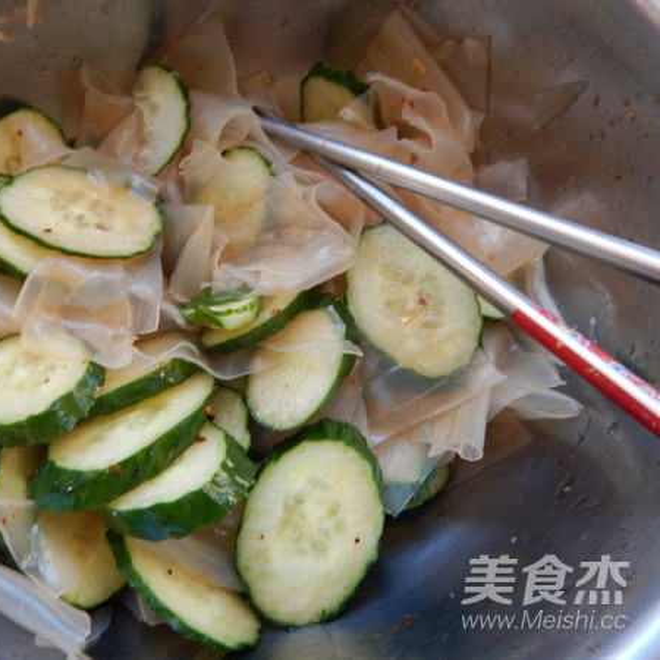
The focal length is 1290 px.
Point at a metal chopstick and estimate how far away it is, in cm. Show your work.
Location: (517, 305)
Edges: (314, 156), (657, 417)
Span in the image = sqrt((657 - 314)^2 + (417 - 156)^2) = 431 px
Actual span: about 10.2 cm
Distance = focal length * actual span / span in the image = 1290 * 10.2 / 431 = 30.5 cm
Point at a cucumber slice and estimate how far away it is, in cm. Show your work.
Location: (311, 524)
Edges: (282, 625), (341, 423)
Span in the image = sqrt((341 - 282)^2 + (625 - 423)^2) = 210 px
Actual span: about 5.5 cm
Distance = focal length * actual span / span in the image = 1290 * 5.5 / 210 = 33.8 cm
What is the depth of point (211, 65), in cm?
38.5
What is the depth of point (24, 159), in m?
0.38
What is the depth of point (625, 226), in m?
0.36
